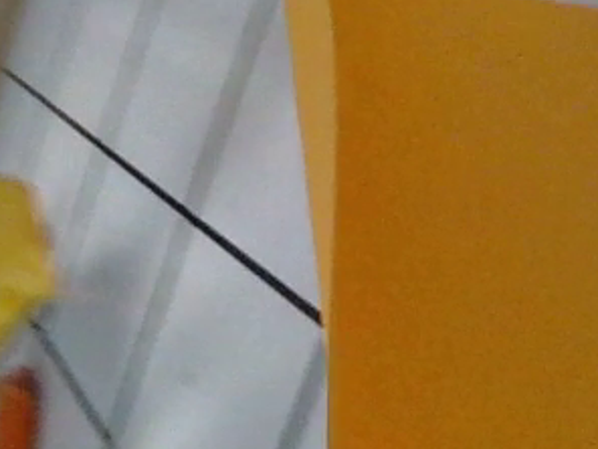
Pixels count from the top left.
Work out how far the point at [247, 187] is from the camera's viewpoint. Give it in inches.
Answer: around 11.1 inches
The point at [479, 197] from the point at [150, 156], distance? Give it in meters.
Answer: around 0.244 meters
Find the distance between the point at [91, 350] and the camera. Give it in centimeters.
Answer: around 35.6 centimeters
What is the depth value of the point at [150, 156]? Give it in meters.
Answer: around 0.346 meters
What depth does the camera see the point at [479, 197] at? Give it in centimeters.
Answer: around 12.2 centimeters
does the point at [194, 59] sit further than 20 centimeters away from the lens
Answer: yes
